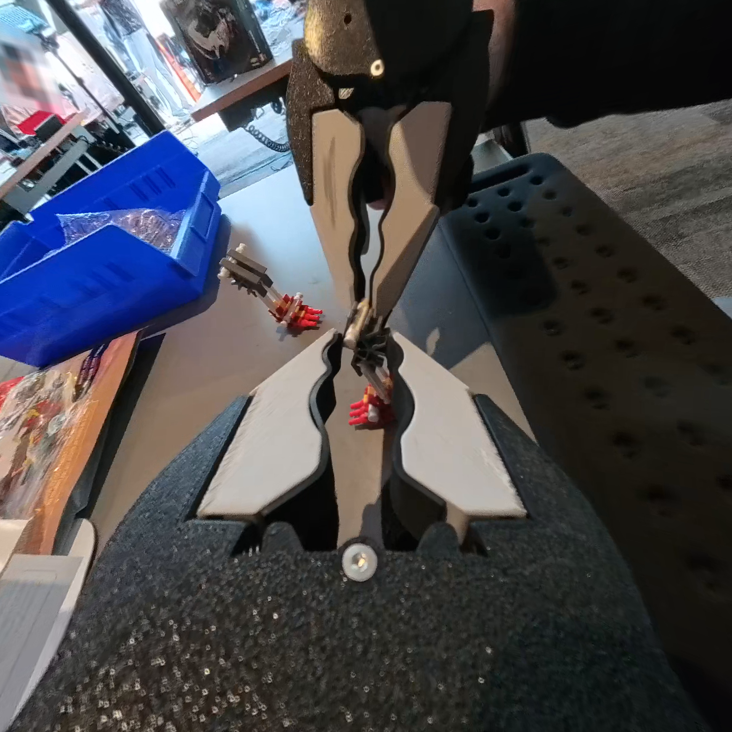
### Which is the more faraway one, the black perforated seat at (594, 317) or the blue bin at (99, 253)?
The blue bin.

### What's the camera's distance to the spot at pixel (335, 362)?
About 122 mm.

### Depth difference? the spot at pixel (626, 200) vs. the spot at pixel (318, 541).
About 926 mm.

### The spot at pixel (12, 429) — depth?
About 327 mm.

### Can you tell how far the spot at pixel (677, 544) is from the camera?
About 108 mm.

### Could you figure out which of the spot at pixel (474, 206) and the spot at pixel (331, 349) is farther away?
The spot at pixel (474, 206).

